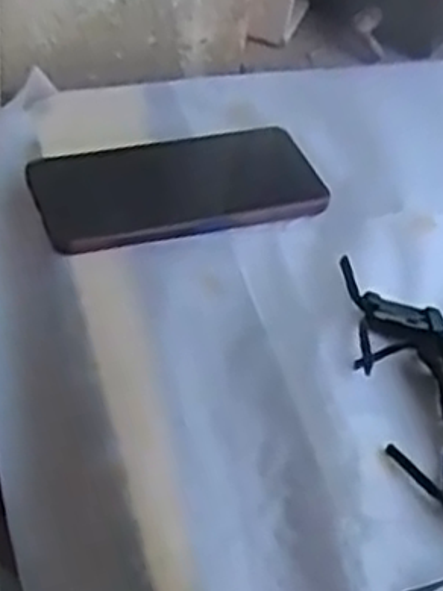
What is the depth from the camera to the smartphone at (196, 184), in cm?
58.7
